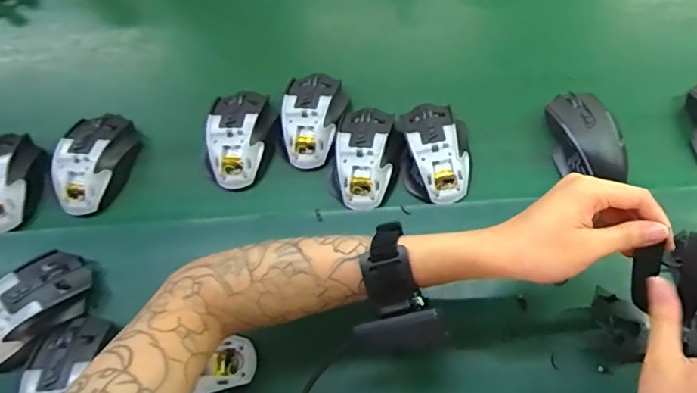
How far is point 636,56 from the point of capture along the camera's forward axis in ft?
1.834

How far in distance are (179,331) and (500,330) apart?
0.266 meters

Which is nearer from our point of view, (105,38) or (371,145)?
(371,145)

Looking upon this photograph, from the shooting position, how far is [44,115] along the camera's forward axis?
714 mm

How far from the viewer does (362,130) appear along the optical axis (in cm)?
54.2

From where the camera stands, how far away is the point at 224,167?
0.573 metres

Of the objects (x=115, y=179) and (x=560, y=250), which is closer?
(x=560, y=250)

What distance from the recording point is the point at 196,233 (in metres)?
0.575

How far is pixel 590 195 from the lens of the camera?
0.330m

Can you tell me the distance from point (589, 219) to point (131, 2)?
0.676 m

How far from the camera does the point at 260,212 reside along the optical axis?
56.9 centimetres

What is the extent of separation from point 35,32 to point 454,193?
62.9 centimetres

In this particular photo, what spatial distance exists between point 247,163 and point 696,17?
571 millimetres

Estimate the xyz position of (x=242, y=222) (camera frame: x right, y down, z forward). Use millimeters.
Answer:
(-110, 26, 572)

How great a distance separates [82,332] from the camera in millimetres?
518

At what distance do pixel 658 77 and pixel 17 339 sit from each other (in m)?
0.710

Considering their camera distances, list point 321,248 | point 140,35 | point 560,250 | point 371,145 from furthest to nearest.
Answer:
1. point 140,35
2. point 371,145
3. point 321,248
4. point 560,250

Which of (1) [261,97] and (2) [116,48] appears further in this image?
(2) [116,48]

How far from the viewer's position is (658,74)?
21.31 inches

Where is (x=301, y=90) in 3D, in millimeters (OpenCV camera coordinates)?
(-50, -121, 580)

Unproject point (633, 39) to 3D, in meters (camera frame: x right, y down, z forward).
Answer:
(0.355, -0.195, 0.572)

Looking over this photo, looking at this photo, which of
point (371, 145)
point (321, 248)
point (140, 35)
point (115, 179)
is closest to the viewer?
point (321, 248)

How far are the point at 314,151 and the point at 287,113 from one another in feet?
0.167
